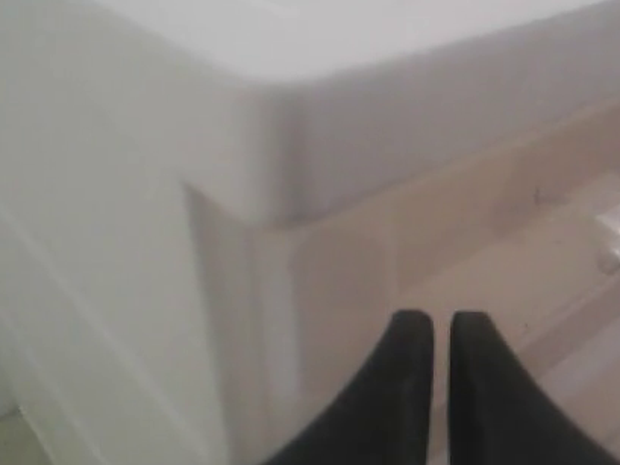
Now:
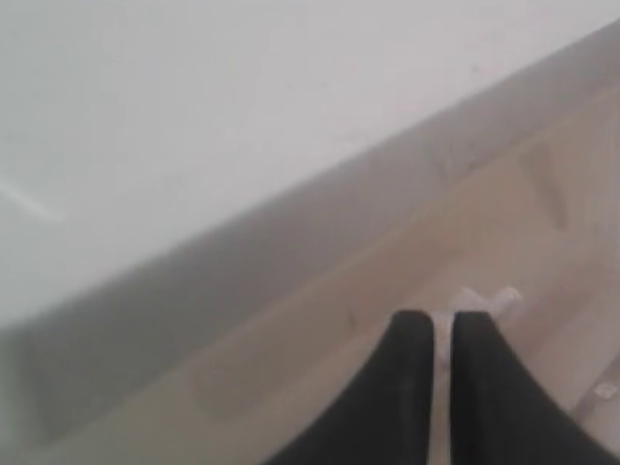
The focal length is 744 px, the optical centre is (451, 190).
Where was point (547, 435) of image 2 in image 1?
on the gripper
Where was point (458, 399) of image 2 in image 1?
on the gripper
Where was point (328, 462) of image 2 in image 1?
on the gripper
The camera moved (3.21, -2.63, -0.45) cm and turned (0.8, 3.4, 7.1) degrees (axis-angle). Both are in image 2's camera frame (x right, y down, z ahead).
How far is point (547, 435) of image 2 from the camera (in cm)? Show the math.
Same point in image 1: it moves with the camera, so can't triangulate
Depth by eye ≈ 7.9 cm
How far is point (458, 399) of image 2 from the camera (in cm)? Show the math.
Same point in image 1: it moves with the camera, so can't triangulate
Depth by eye ≈ 9.6 cm
